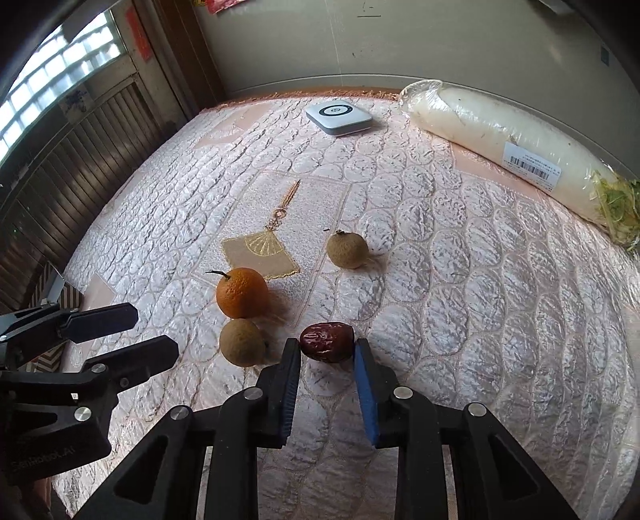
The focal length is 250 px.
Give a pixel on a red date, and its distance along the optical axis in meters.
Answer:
(327,342), 0.115 meters

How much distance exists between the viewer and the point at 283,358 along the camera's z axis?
0.10 metres

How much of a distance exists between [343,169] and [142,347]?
0.701ft

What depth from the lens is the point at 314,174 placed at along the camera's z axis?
217 millimetres

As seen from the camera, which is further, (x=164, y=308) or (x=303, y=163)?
(x=303, y=163)

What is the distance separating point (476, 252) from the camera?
14.8cm

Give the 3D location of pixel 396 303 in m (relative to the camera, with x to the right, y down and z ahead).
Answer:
(0.045, 0.012, 0.143)

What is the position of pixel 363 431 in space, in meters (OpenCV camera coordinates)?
(0.022, 0.077, 0.111)

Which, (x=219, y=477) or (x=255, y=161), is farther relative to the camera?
(x=255, y=161)

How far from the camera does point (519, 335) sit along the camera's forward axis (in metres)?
0.11

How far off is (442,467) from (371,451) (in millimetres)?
73

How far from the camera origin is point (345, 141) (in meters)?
0.24

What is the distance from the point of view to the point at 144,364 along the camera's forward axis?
8.9 cm

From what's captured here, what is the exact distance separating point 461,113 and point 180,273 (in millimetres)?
296

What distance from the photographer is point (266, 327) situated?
0.15 metres

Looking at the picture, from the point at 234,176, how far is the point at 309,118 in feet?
0.43

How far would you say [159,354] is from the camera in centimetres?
10.0
